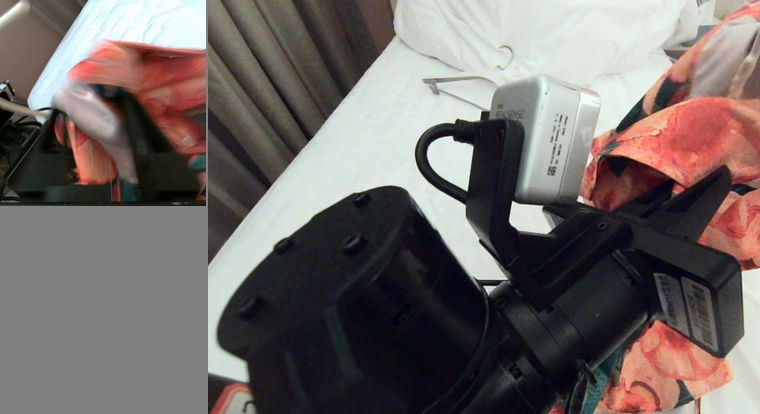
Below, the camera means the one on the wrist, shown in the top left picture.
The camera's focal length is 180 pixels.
Operator: Report the depth value at the surface at column 44, row 24.
Robot: 1446 millimetres
Operator: what is distance of the surface at column 181, row 31 to the camera
Robot: 557 millimetres
Operator: Depth of the surface at column 60, row 32 from the viewer?
Robot: 1517 millimetres
Operator: the depth at the surface at column 64, row 31?
Robot: 1540 millimetres
Operator: From the camera, how far is the surface at column 39, row 88?
Robot: 843 millimetres
Operator: Please compute the straight-line distance between the surface at column 64, row 31 and the surface at column 181, row 31.
Robot: 1198 millimetres
Operator: Distance of the surface at column 39, row 88 relative to the surface at column 88, row 31?
Robot: 341 millimetres
Operator: The surface at column 88, row 31 is how far from the camera?
Robot: 796 millimetres
